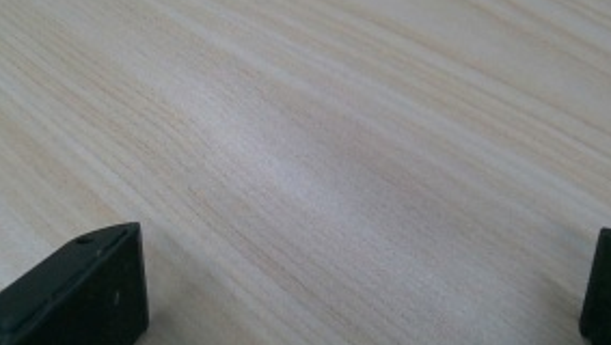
Query: What's the depth to the point at column 236, row 29?
(a) 14 centimetres
(b) 24 centimetres
Result: (a)
Query: From where this photo was taken, how far away is the point at column 156, row 3?
(a) 15 centimetres
(b) 7 centimetres
Result: (a)
Query: How long would a straight line from the point at column 236, row 29 to the point at column 374, row 91 be?
(a) 10 centimetres
(b) 16 centimetres
(c) 7 centimetres
(d) 5 centimetres
Result: (d)
Query: What is the direct line distance between the point at column 558, row 261 and the point at column 156, row 3?
(a) 13 centimetres
(b) 3 centimetres
(c) 6 centimetres
Result: (a)
Query: Can you tell how far the point at column 270, row 46 is from the camera?
(a) 9 centimetres
(b) 21 centimetres
(c) 34 centimetres
(d) 14 centimetres
Result: (d)
Query: Check which of the point at column 193, row 18 and the point at column 558, row 261 is farther from the camera.
(a) the point at column 558, row 261
(b) the point at column 193, row 18
Result: (b)
Query: Distance from the point at column 160, row 63 to the point at column 193, row 18? No need to be exact.
Result: 2 centimetres
Query: Give me the range from the camera to the point at column 160, row 63.
(a) 13 centimetres
(b) 21 centimetres
Result: (a)
